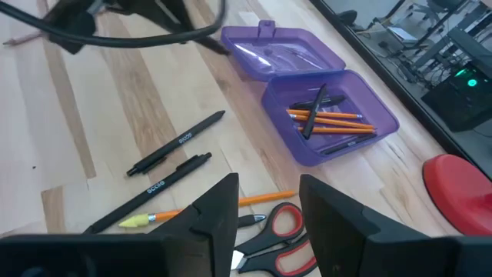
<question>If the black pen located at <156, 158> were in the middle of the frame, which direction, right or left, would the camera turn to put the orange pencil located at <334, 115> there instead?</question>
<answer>Right.</answer>
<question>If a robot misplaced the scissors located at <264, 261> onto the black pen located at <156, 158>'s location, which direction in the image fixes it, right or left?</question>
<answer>Right.</answer>
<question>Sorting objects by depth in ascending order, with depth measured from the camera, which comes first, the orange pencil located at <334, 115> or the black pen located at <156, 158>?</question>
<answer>The black pen.</answer>
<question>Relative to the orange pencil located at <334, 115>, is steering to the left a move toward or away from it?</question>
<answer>Away from.</answer>
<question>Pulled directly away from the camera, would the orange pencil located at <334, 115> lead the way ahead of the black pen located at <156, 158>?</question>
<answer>Yes.</answer>
